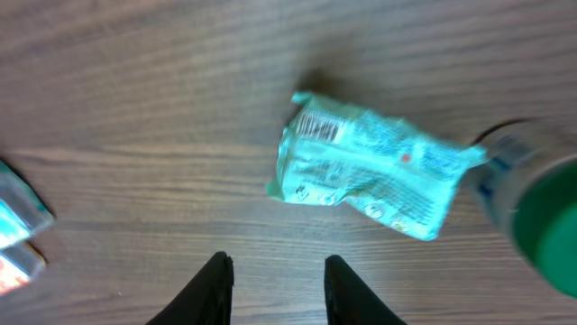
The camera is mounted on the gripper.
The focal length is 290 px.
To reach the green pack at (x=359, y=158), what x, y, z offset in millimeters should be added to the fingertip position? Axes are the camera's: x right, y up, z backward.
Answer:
(47, 37, -92)
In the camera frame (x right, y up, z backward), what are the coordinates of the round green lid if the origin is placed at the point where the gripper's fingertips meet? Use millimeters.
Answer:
(117, 10, -35)
